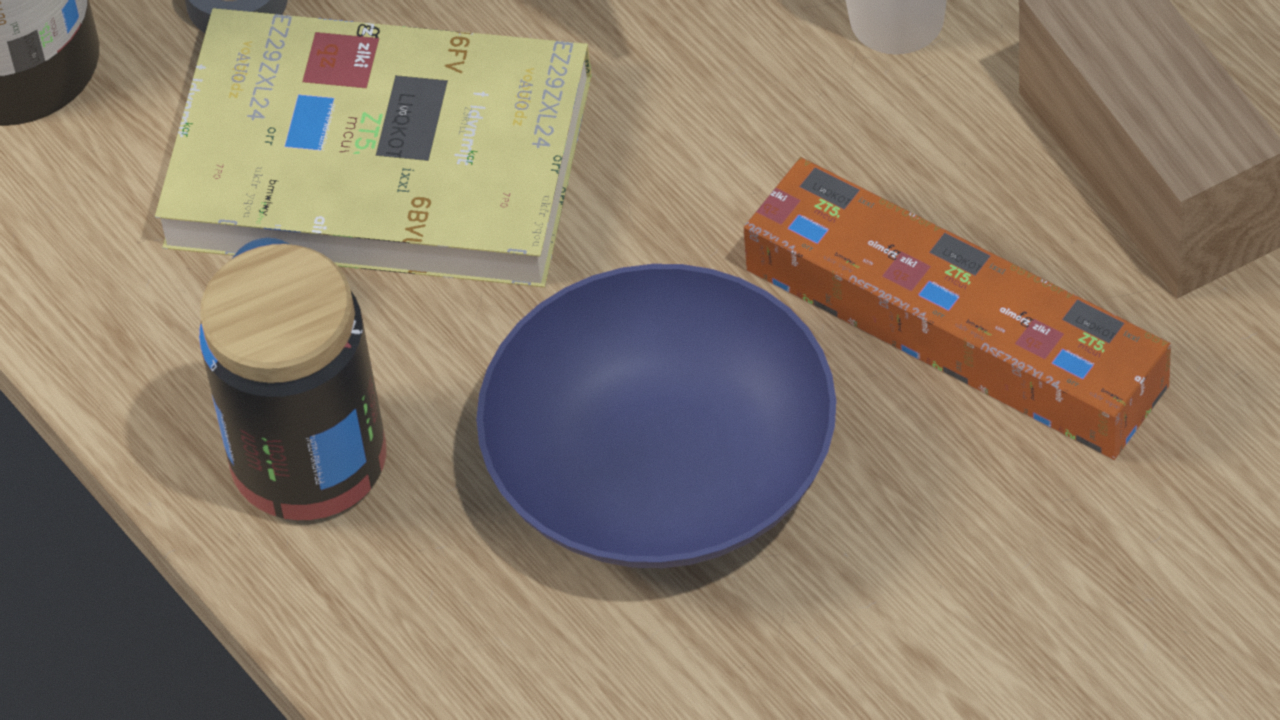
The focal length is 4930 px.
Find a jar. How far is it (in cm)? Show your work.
Location: (292, 382)
Edges: (213, 397), (371, 366)
Apparent span = sqrt((371 - 213)**2 + (397 - 366)**2) = 161 px
Actual span ~ 7.3 cm
Depth = focal length * actual span / apparent span = 4930 * 7.3 / 161 = 223.5 cm
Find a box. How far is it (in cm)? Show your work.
Location: (958, 307)
Edges: (759, 207), (1153, 407)
Apparent span = sqrt((1153 - 759)**2 + (407 - 207)**2) = 442 px
Actual span ~ 21.0 cm
Depth = focal length * actual span / apparent span = 4930 * 21.0 / 442 = 234.2 cm
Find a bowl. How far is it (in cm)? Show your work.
Location: (656, 415)
Edges: (477, 416), (835, 416)
Apparent span = 835 - 477 = 358 px
Actual span ~ 16.5 cm
Depth = focal length * actual span / apparent span = 4930 * 16.5 / 358 = 227.2 cm
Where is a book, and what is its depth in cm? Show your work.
Location: (377, 145)
Edges: (180, 126), (571, 166)
Apparent span = sqrt((571 - 180)**2 + (166 - 126)**2) = 393 px
Actual span ~ 19.1 cm
Depth = focal length * actual span / apparent span = 4930 * 19.1 / 393 = 239.6 cm
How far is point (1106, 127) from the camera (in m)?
2.32
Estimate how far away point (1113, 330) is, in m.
2.28
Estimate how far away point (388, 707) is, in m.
2.23
